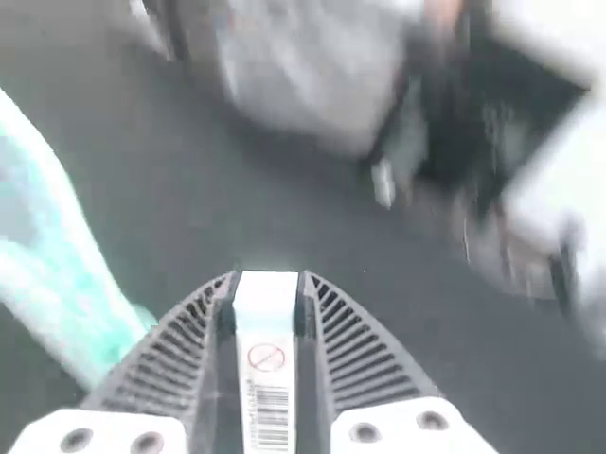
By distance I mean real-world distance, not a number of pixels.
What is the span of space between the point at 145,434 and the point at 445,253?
1.540 ft

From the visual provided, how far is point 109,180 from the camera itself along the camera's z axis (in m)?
0.443

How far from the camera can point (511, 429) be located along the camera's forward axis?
371 mm

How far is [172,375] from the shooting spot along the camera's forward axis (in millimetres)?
88

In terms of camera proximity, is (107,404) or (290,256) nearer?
(107,404)

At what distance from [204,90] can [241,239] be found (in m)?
0.267

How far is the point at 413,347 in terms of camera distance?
0.401 m

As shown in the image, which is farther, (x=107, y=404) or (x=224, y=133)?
(x=224, y=133)

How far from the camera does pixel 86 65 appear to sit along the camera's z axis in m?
0.565

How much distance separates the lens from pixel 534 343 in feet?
1.453

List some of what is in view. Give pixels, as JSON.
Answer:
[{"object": "barcode label", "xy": [273, 416]}]

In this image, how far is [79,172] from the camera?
0.440 m

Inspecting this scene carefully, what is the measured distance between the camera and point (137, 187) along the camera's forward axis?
0.446 metres

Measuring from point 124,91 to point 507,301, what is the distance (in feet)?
1.711

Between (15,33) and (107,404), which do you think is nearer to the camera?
(107,404)

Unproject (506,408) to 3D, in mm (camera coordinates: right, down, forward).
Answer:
(186, 167, 384)

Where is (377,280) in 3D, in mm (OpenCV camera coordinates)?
(83, 62, 445)

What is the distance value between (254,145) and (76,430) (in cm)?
48.8
